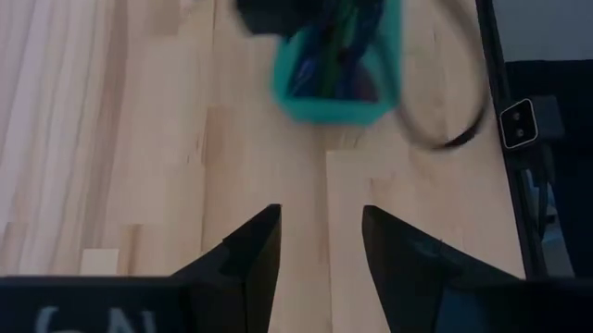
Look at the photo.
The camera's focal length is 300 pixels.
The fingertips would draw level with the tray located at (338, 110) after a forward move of 260 mm.
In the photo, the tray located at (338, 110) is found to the right of the gripper.
